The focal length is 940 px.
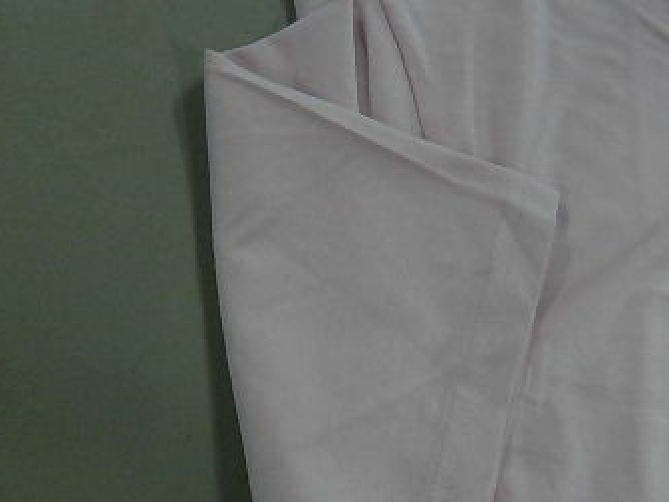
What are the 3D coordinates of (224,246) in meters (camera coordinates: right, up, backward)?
(-0.031, 0.001, -0.279)

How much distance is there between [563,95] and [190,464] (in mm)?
176

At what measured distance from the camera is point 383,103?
0.31 m

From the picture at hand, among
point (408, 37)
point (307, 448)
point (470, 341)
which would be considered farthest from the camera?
point (408, 37)

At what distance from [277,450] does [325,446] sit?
14 millimetres

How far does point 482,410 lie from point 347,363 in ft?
0.14

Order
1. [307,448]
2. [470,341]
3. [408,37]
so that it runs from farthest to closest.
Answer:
[408,37], [470,341], [307,448]

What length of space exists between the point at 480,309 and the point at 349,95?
0.259 ft

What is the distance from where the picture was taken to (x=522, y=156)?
1.026ft

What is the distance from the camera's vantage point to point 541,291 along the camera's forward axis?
0.30 meters

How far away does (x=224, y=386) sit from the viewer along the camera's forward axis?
0.27 meters

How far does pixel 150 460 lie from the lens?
0.26m

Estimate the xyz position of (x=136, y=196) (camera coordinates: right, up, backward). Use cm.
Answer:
(-5.6, 1.5, -27.9)

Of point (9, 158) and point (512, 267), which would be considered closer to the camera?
point (9, 158)

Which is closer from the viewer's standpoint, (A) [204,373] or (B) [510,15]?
(A) [204,373]

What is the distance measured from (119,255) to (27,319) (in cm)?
3.0

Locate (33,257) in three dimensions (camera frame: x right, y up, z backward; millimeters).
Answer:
(-81, -2, -267)

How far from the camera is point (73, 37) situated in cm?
29.1

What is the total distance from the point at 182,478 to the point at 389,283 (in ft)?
0.27

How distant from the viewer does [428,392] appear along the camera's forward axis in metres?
0.28

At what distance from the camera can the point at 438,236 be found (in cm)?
29.4

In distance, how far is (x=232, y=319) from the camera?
0.890 ft

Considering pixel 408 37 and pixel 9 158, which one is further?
pixel 408 37
